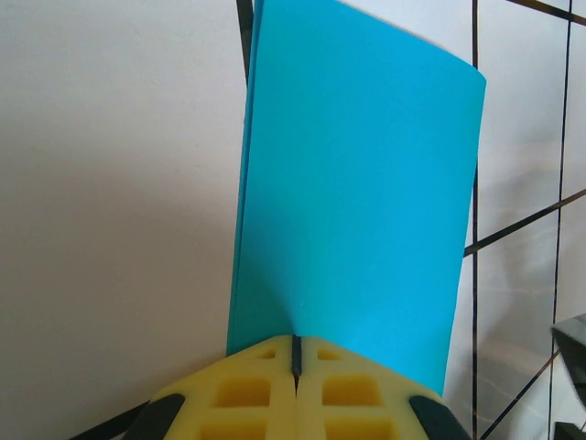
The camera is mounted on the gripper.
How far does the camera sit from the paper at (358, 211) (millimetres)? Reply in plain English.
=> The depth is 106 mm.
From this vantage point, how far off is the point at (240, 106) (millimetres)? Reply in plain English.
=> I'd estimate 80 mm.
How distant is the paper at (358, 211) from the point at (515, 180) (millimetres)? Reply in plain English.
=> About 110 mm apart.
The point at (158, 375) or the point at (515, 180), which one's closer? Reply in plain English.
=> The point at (158, 375), I think.
